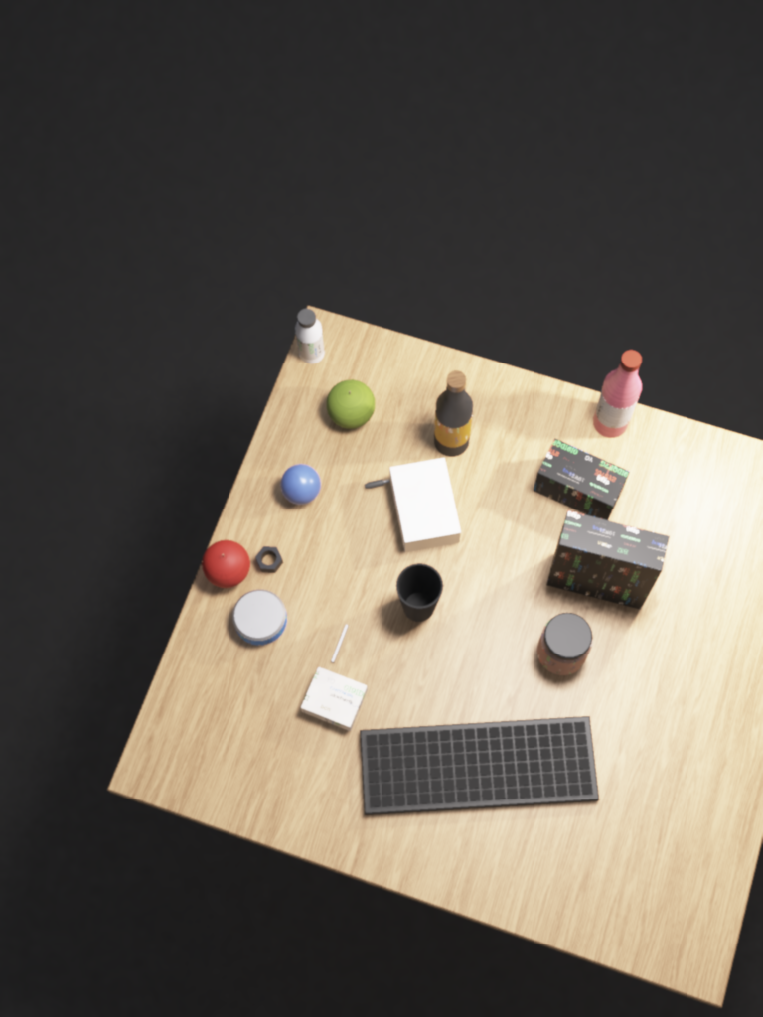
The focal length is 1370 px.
measured distance the bottle seen at 453,416 to the cup seen at 419,591: 1 ft
distance the box seen at 424,505 to the spot at pixel 95,962: 4 ft
the box seen at 424,505 z distance from camera: 7 ft
line length the spot at pixel 271,621 to the spot at pixel 468,730: 1 ft
the cup seen at 419,591 depth from viewpoint: 7 ft
Euclidean distance the spot at pixel 440,760 to the spot at pixel 180,206: 6 ft
est. distance the spot at pixel 258,630 to the spot at pixel 603,515: 2 ft
the bottle seen at 453,416 distance from lens: 7 ft
